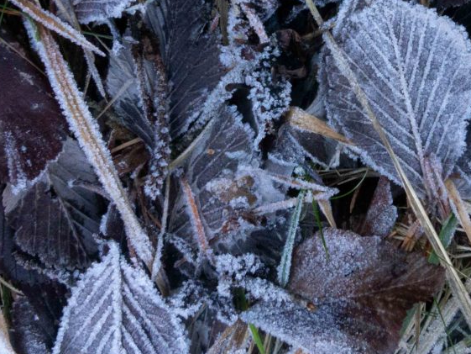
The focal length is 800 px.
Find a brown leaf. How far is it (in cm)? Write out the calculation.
Pixel: (347, 299)
Opposite edges: (247, 321), (441, 270)
Span in the image = sqrt((441 - 247)**2 + (321 - 270)**2) = 201 px
Real span ~ 6.8 cm
Distance = focal length * real span / span in the image = 800 * 6.8 / 201 = 27.1 cm
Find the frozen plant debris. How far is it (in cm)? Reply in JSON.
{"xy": [403, 89], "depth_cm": 26.2}
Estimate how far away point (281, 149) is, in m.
0.27
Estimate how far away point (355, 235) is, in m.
0.27
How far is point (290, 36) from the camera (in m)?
0.27
